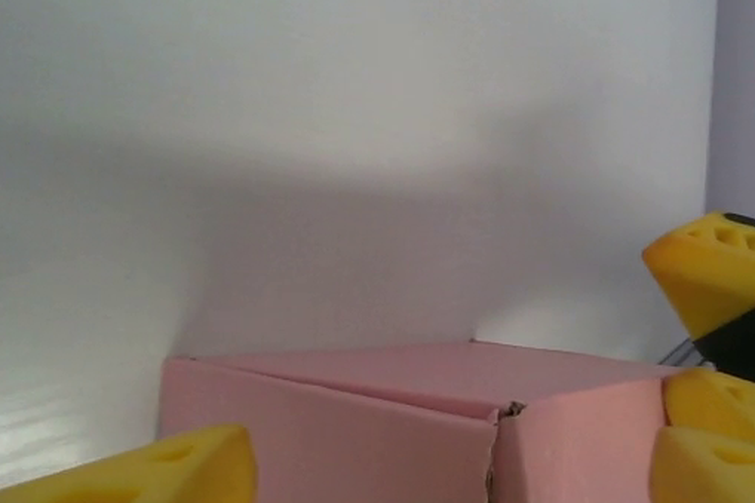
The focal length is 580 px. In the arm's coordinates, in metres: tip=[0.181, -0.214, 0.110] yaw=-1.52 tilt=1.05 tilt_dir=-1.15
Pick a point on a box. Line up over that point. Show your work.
Box: pixel (429, 462)
Spot straight below the gripper: (452, 449)
Gap right in the image ≈ 0.002 m
Gap up in the image ≈ -0.005 m
Image right, in the arm's axes = (cos(yaw), sin(yaw)) = (cos(-1.52), sin(-1.52)) = (0.051, -0.999)
Image up, in the arm's axes = (-sin(yaw), cos(yaw)) = (0.999, 0.051)
Move = gap right × image right + gap up × image up = 0.002 × (0.051, -0.999) + (-0.005) × (0.999, 0.051) = (-0.005, -0.002) m
New position = tip + move = (0.181, -0.214) + (-0.005, -0.002) = (0.176, -0.216) m
Distance to move = √((-0.005)² + (-0.002)²) = 0.005 m
Lined up before the move (within 0.02 m)? 0.005 < 0.02, so yes
